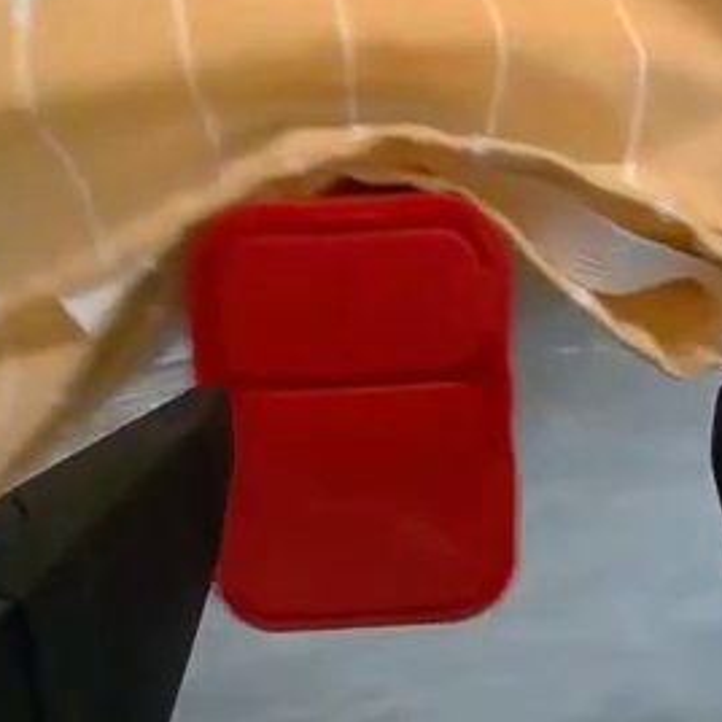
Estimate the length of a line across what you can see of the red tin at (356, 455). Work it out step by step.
Actual span ≈ 6.3 cm
Edges: (346, 190), (363, 626)
Apparent span = √((363 − 346)² + (626 − 190)²) = 436 px
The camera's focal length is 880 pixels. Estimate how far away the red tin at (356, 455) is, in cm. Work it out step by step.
Depth = focal length × actual span ÷ apparent span = 880 × 6.3 ÷ 436 = 12.7 cm
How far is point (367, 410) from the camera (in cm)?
12.2
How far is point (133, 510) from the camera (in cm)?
7.7
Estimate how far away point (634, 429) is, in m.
0.212
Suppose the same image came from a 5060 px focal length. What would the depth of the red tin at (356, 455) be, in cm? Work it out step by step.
Depth = focal length × actual span ÷ apparent span = 5060 × 6.3 ÷ 436 = 73.1 cm
